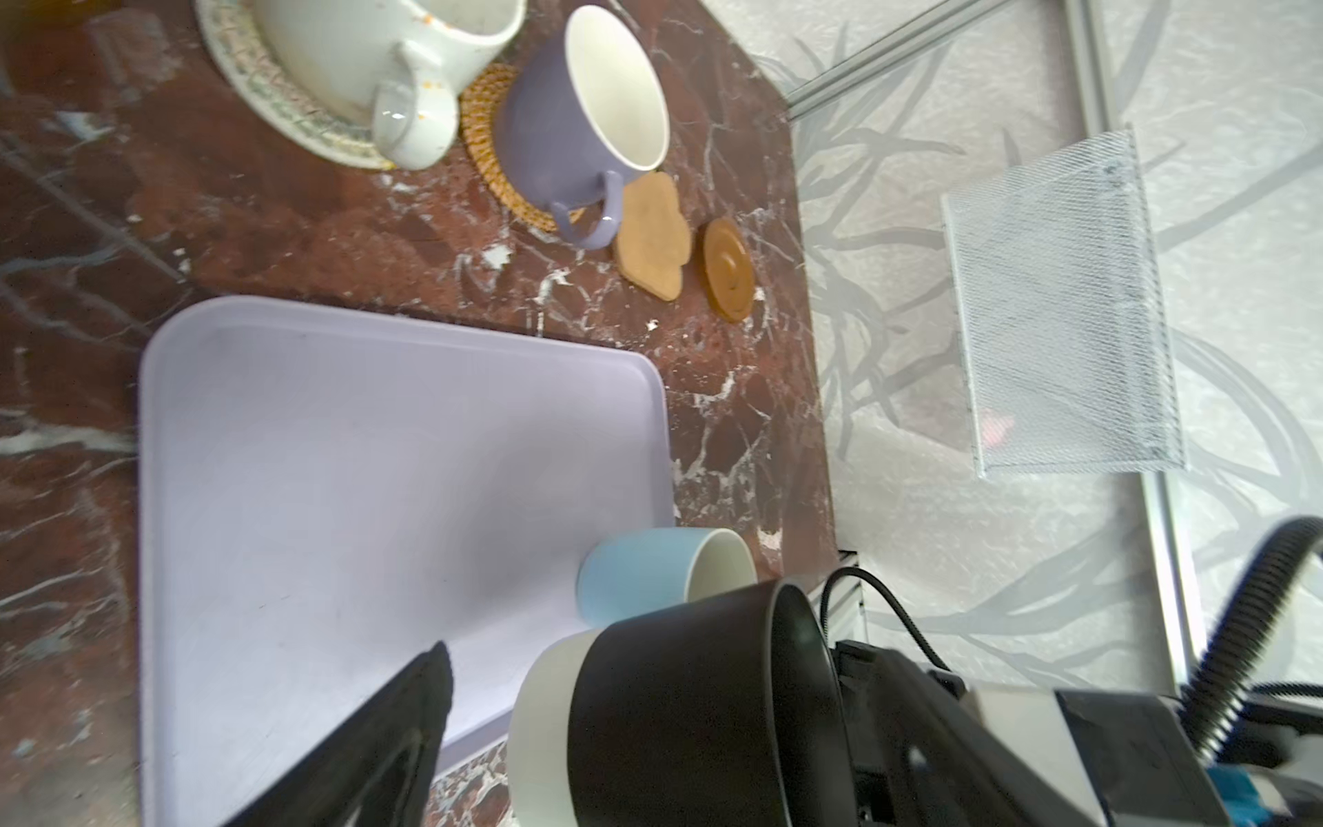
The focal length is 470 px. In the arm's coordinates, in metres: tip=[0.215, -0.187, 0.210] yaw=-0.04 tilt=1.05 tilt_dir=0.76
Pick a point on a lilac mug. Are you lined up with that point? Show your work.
Lilac mug: at (581, 133)
Spot straight below the gripper: (324, 591)
Offset right in the picture ≈ 0.070 m
Offset up in the picture ≈ 0.230 m
Picture right, in the arm's axes = (cos(yaw), sin(yaw)) = (cos(-0.04), sin(-0.04)) = (0.999, -0.040)
Picture up, in the arm's axes = (-sin(yaw), cos(yaw)) = (0.040, 0.999)
Move = offset right × picture right + offset up × picture up = 0.070 × (0.999, -0.040) + 0.230 × (0.040, 0.999) = (0.079, 0.227) m
Target = tip + move = (0.215, -0.187) + (0.079, 0.227) = (0.294, 0.040) m
Distance to move = √(0.079² + 0.227²) = 0.240 m
Lined up (within 0.02 m)? 0.240 ≥ 0.02, so no
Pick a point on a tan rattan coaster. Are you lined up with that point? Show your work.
Tan rattan coaster: at (479, 98)
Spot straight below the gripper: (324, 591)
Offset right in the picture ≈ 0.050 m
Offset up in the picture ≈ 0.284 m
Picture right, in the arm's axes = (cos(yaw), sin(yaw)) = (cos(-0.04), sin(-0.04)) = (0.999, -0.040)
Picture up, in the arm's axes = (-sin(yaw), cos(yaw)) = (0.040, 0.999)
Move = offset right × picture right + offset up × picture up = 0.050 × (0.999, -0.040) + 0.284 × (0.040, 0.999) = (0.061, 0.282) m
Target = tip + move = (0.215, -0.187) + (0.061, 0.282) = (0.276, 0.095) m
Distance to move = √(0.061² + 0.282²) = 0.289 m
Lined up (within 0.02 m)? 0.289 ≥ 0.02, so no
